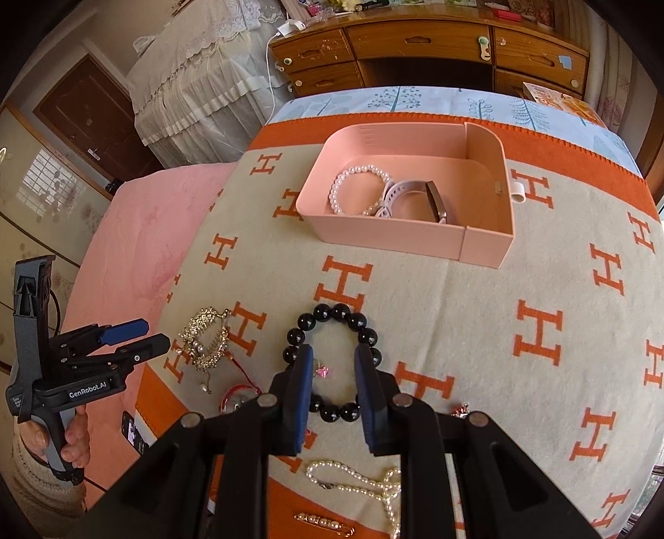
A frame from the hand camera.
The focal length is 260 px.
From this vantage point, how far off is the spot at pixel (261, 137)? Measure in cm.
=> Roughly 38.0cm.
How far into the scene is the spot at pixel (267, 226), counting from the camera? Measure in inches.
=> Roughly 11.1in from the viewpoint.
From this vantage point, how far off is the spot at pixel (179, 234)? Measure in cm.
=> The depth is 59.0cm.
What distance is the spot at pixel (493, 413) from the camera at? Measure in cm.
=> Maybe 13.9cm.
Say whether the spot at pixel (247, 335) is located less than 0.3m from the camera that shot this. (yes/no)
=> yes
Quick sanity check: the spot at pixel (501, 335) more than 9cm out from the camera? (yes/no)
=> yes
